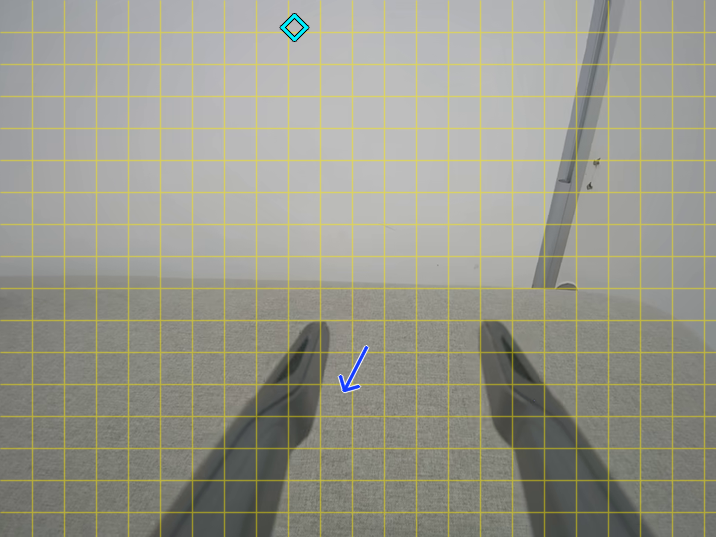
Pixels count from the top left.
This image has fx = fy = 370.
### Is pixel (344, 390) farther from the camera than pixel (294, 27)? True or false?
False.

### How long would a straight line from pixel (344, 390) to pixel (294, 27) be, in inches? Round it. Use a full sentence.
Measured in 3D, the distance from pixel (344, 390) to pixel (294, 27) is 17 inches.

